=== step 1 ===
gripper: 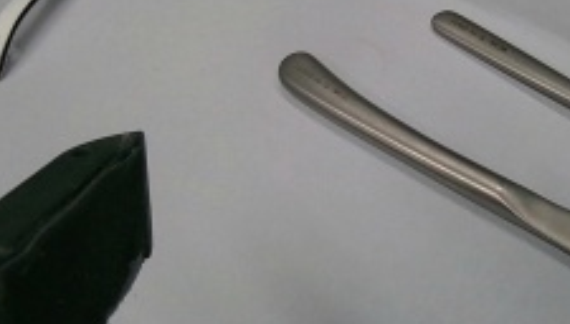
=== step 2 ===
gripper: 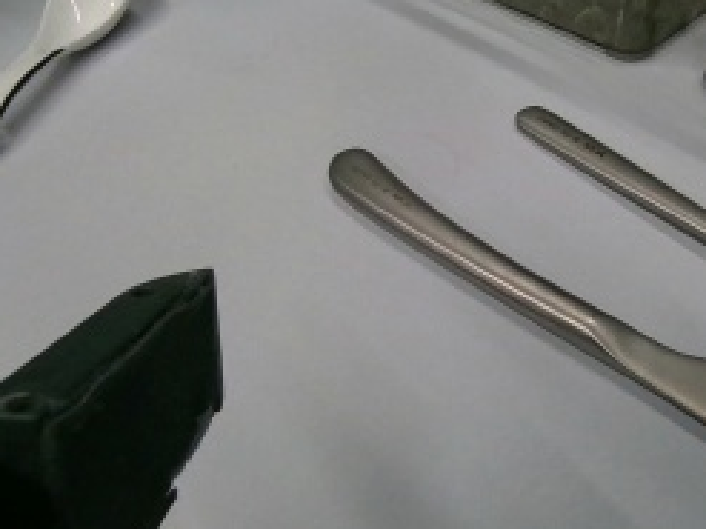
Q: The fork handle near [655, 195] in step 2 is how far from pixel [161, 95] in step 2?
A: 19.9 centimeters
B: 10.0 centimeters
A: A: 19.9 centimeters
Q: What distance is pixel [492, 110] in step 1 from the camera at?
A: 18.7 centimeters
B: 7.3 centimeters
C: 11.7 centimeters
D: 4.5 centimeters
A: A: 18.7 centimeters
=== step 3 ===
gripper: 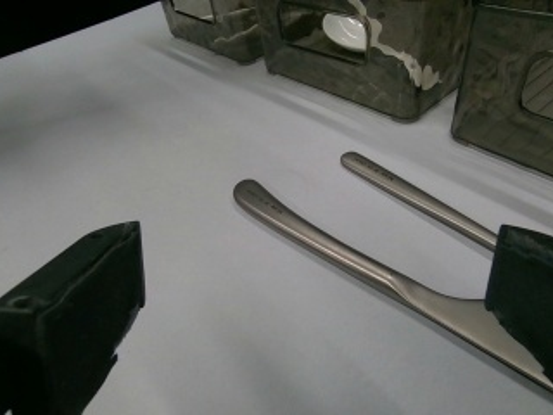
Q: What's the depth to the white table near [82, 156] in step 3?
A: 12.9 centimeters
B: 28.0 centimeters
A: B: 28.0 centimeters
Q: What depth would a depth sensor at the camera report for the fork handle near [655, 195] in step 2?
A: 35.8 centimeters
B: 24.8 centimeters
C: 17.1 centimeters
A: C: 17.1 centimeters
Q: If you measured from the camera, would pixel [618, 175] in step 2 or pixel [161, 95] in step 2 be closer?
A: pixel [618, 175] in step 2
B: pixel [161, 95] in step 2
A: A: pixel [618, 175] in step 2
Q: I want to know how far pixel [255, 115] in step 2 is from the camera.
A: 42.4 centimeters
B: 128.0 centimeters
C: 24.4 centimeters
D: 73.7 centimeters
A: C: 24.4 centimeters
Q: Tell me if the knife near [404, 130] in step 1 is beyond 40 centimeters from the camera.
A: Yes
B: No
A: B: No
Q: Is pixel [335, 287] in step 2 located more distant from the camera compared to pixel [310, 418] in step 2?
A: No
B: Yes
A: B: Yes
